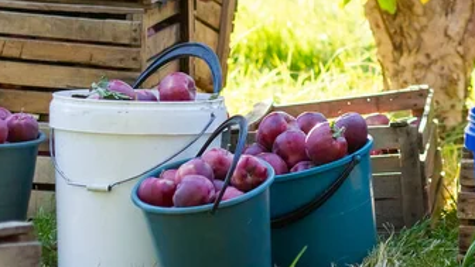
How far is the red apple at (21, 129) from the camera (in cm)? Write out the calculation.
Opposite edges: (7, 127), (39, 127)
Physical size ≈ 8.3 cm
Size in the image = 39 - 7 = 32 px
Focal length ≈ 1190 px
Distance = focal length · physical size / size in the image = 1190 · 8.3 / 32 = 308.7 cm
